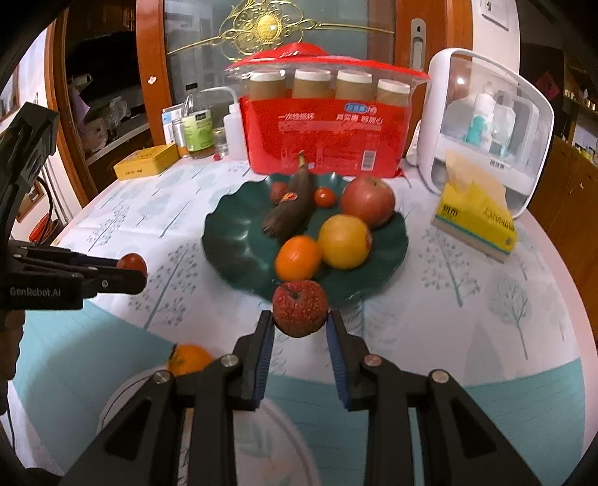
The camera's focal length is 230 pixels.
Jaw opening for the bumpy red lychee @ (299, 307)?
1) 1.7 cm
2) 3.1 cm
2) 3.1 cm

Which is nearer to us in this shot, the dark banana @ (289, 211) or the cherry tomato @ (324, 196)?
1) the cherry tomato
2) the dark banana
2) the dark banana

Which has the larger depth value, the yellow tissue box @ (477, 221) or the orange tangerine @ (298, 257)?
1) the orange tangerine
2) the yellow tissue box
2) the yellow tissue box

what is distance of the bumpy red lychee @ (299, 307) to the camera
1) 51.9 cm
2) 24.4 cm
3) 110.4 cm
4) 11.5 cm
4) 11.5 cm

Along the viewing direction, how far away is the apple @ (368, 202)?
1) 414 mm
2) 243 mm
2) 243 mm

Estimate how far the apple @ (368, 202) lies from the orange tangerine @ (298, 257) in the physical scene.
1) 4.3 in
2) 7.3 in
1) 4.3 in

